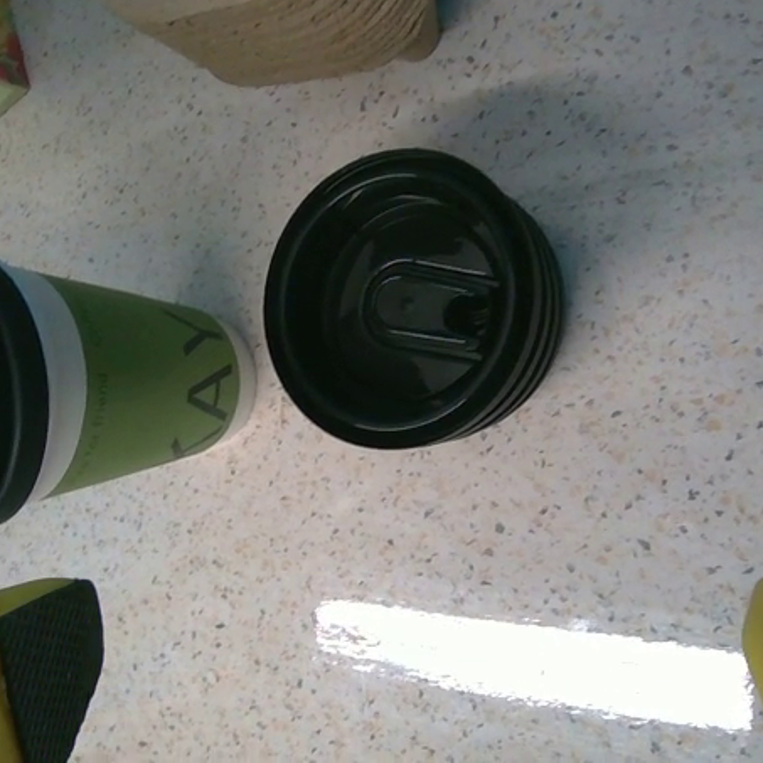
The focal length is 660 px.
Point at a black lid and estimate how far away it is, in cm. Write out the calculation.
Position in the image: (413, 287)
Opposite edges: (375, 155), (446, 439)
Apparent size = √((446 - 375)² + (439 - 155)²) = 293 px
Actual size ≈ 8.9 cm
Distance = focal length × actual size / apparent size = 660 × 8.9 / 293 = 20.0 cm
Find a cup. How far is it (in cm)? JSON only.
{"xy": [21, 384], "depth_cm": 18.5}
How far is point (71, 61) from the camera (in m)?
0.354
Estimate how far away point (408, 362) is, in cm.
21.4
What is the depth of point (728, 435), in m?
0.205
